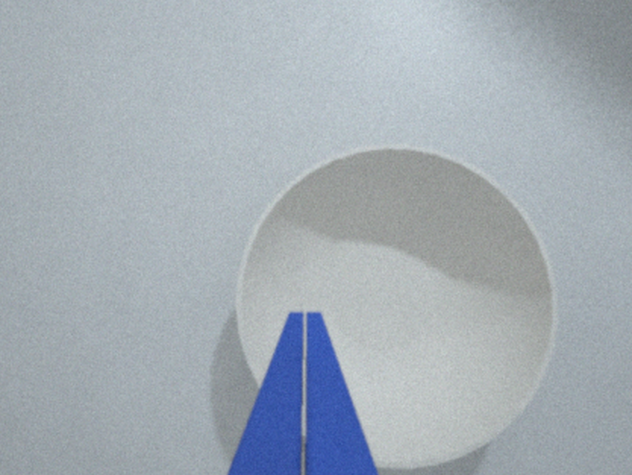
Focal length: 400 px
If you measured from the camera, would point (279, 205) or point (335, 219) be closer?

Point (279, 205)

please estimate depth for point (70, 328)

0.282 m

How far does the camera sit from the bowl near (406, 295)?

0.279 m

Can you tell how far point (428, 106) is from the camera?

0.297 m

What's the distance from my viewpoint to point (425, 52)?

0.301 m

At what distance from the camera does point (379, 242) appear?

0.283 m

